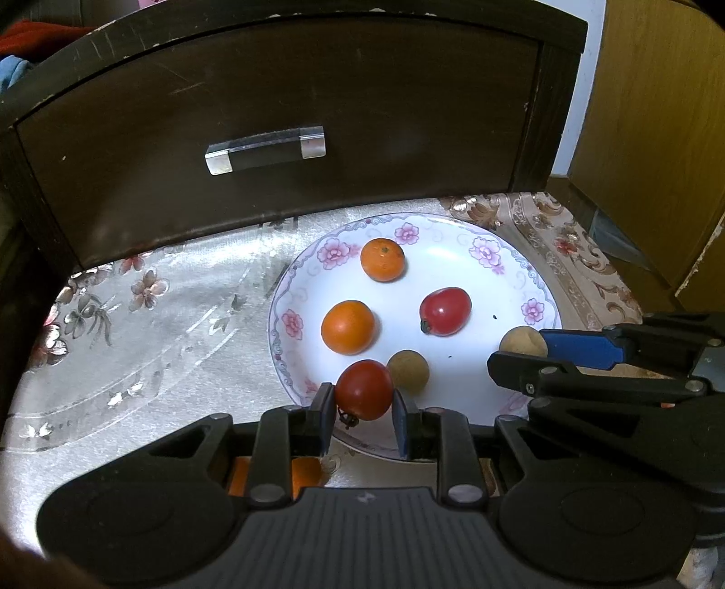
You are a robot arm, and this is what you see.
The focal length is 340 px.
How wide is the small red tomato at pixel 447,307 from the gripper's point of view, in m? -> 0.032m
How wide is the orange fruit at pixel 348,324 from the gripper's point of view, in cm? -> 3.2cm
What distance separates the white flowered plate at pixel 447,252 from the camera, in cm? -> 24.9cm
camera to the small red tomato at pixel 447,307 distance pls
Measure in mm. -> 201mm
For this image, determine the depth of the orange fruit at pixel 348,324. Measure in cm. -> 19.6cm
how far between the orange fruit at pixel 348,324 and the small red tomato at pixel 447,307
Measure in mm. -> 60mm
